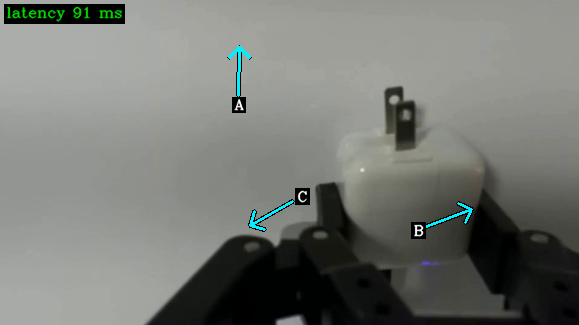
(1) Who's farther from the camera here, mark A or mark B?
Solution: Mark A
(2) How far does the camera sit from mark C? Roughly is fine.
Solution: Approximately 190 millimetres
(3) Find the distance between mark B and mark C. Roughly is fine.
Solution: Approximately 90 millimetres
